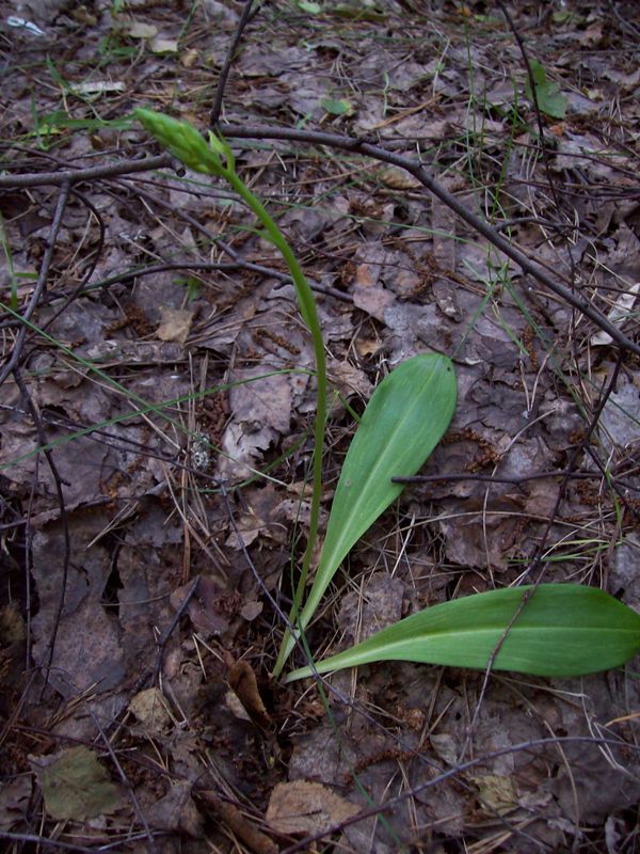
Say which is more distant from the camera: the decaying leaf fragment @ [306, 808] or the glossy green leaf @ [383, 459].
glossy green leaf
Compared with the surface at [68, 144], is the bare twig @ [540, 550] closer to the camera? Answer yes or no.
Yes.
From where this photo was taken, how far away is the surface at [568, 329] (meters)? Just the number.
0.416
